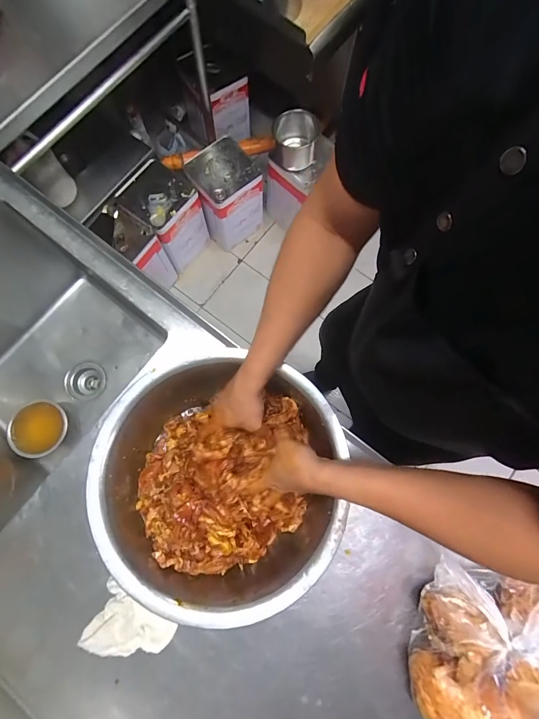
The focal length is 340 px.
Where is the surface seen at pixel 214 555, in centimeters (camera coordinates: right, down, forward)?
(-8.5, 30.6, 52.7)

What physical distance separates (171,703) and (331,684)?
25.7 centimetres

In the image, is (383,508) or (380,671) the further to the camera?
(380,671)

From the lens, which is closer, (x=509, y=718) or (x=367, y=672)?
(x=509, y=718)

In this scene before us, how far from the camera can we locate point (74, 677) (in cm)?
55.1

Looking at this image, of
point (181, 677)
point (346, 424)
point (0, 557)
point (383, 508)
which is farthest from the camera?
point (346, 424)

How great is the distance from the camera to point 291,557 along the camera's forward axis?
54.0 centimetres

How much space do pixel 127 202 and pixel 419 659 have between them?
5.091ft

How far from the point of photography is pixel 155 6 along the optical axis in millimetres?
904

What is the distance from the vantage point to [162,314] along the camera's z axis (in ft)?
2.296

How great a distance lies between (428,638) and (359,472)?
323 mm

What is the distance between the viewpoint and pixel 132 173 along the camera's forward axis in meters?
1.365

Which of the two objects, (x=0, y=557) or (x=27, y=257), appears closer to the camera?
(x=0, y=557)

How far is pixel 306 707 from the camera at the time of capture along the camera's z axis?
533 mm

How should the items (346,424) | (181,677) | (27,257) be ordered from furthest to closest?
(346,424)
(27,257)
(181,677)

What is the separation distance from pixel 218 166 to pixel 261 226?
13.79 inches

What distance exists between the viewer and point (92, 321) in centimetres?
109.7

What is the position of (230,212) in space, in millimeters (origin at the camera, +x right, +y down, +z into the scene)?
(-158, -599, 1373)

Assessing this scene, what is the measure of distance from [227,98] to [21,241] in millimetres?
1138

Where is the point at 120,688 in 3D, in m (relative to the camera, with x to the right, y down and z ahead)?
(-0.240, 0.531, 0.544)

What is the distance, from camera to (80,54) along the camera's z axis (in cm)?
81.4

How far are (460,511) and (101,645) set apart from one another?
597mm

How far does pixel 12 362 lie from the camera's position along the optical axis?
106.2 centimetres
